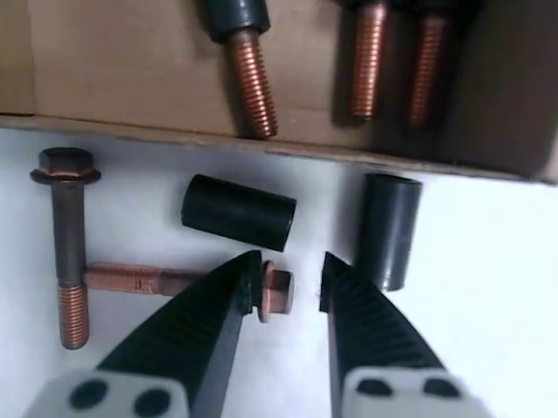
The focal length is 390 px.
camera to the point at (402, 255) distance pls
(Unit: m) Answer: 0.124
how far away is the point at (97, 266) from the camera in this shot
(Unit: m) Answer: 0.140
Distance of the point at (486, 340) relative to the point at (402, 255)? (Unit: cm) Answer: 4.7
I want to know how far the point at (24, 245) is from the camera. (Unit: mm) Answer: 143
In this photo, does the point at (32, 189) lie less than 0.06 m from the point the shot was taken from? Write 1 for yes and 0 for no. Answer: 0
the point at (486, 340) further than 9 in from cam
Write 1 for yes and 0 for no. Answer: 0
